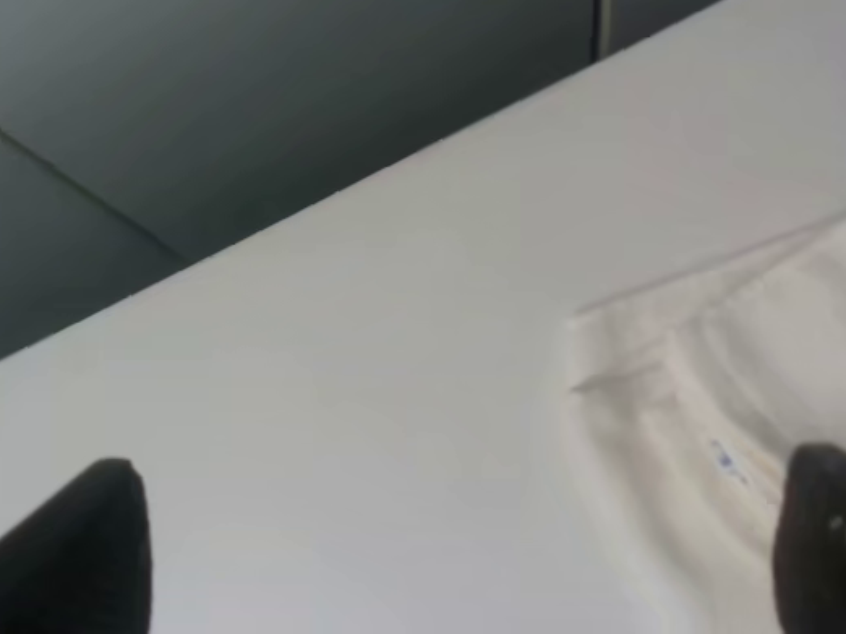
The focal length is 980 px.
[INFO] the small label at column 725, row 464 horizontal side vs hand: right
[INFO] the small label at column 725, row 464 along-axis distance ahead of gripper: 27.2 centimetres
